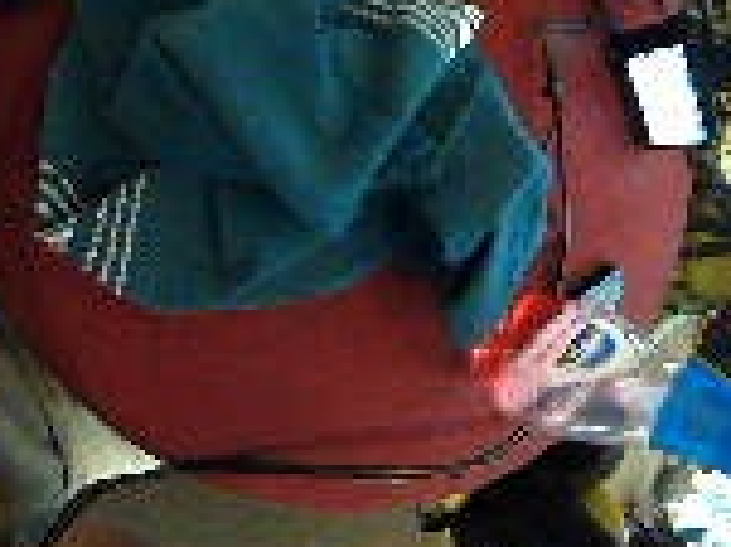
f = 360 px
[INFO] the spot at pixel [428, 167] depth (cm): 17.4
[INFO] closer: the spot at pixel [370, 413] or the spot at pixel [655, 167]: spot at pixel [370, 413]
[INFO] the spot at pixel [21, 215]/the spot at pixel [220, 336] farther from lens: spot at pixel [220, 336]
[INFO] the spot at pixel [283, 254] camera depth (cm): 16.7
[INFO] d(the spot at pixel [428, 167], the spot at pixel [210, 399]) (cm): 18.5
